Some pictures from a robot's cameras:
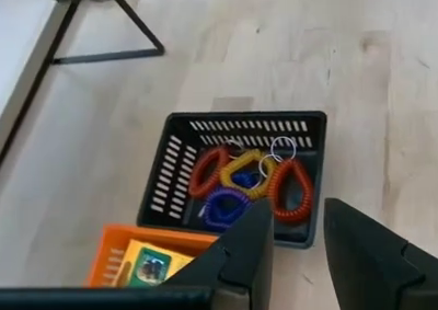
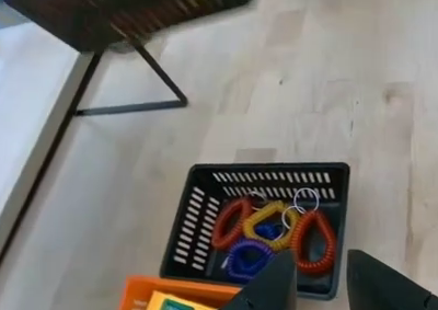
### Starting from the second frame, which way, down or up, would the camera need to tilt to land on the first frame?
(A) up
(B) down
B

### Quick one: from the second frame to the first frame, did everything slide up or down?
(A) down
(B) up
B

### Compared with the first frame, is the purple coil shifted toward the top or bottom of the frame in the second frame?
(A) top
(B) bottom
B

